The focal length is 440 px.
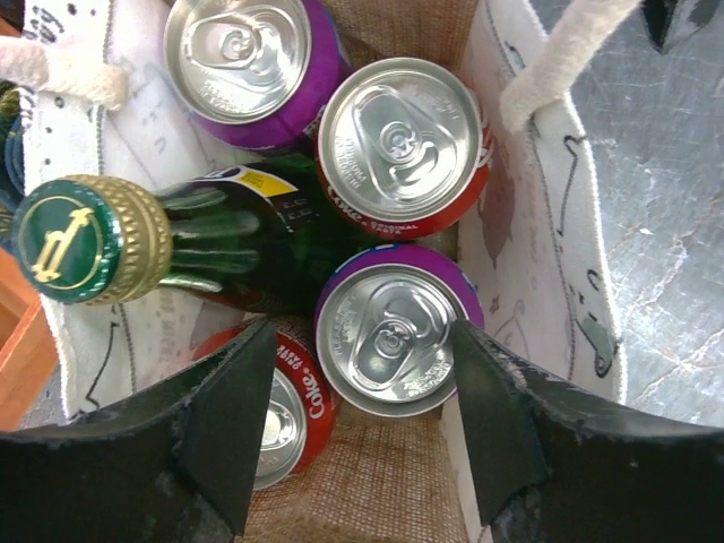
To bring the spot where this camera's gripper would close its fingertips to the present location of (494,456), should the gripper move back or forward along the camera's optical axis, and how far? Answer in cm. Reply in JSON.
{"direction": "back", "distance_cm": 5.0}

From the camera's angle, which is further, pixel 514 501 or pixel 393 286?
pixel 393 286

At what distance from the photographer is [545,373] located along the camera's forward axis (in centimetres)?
9.7

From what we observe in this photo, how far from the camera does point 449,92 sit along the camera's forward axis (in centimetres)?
14.4

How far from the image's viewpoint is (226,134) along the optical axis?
161 mm

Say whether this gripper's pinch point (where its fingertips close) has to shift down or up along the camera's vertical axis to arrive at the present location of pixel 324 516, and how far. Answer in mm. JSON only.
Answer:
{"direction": "down", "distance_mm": 66}

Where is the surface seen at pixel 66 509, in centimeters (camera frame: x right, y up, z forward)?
(-3.6, -2.8, 5.2)

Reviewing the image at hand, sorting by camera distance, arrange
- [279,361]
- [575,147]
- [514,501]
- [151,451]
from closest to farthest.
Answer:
[151,451] → [514,501] → [575,147] → [279,361]

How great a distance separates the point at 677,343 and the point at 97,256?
280 millimetres

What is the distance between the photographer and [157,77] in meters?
0.159

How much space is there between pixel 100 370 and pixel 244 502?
6.3 centimetres

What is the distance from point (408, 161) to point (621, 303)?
17.4cm

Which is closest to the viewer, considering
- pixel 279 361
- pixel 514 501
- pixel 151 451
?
pixel 151 451

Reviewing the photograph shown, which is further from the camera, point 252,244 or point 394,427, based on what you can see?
point 394,427

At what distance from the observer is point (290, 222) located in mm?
153

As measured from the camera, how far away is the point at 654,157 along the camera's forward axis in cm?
23.9

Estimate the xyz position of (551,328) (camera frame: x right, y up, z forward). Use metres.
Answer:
(0.060, -0.019, 0.145)

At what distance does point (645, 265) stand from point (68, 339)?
0.884 feet

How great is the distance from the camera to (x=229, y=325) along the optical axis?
0.199 metres

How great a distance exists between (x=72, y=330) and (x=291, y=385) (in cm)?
7.0

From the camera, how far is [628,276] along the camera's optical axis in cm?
24.6

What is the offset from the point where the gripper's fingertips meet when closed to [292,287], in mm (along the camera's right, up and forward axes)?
(-27, 13, 18)

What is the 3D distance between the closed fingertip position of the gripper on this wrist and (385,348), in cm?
1.1

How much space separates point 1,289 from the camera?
301mm

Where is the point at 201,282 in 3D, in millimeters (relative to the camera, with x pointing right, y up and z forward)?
(-48, -3, 126)
